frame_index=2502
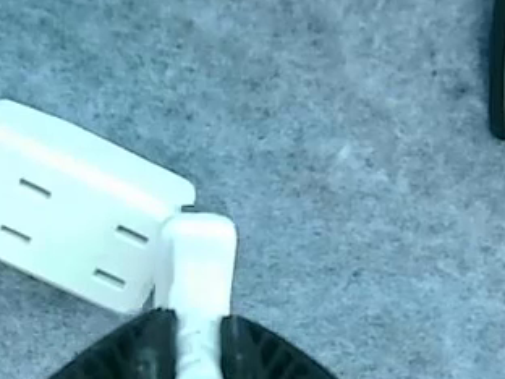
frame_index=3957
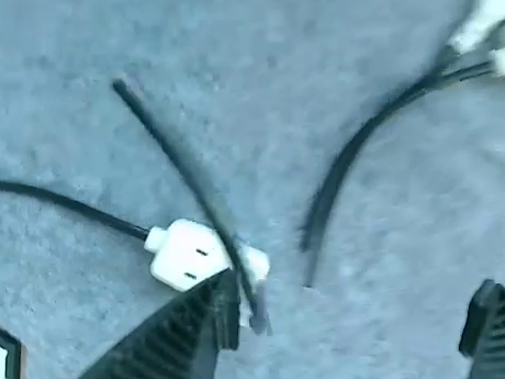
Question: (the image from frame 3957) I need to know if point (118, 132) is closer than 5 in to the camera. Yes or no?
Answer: no

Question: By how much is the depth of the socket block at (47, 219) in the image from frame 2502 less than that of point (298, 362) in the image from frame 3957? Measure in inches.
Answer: 3.9 in

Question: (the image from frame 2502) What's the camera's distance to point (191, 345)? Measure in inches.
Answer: 4.8 in

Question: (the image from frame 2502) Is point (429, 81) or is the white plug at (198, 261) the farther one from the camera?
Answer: point (429, 81)

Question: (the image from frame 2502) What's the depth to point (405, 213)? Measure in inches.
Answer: 6.9 in

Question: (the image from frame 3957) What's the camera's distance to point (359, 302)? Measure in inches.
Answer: 9.6 in

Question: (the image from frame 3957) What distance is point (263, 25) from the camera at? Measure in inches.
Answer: 8.9 in

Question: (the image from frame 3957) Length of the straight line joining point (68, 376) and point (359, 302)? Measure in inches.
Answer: 6.0 in

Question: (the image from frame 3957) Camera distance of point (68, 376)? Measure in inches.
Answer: 10.2 in

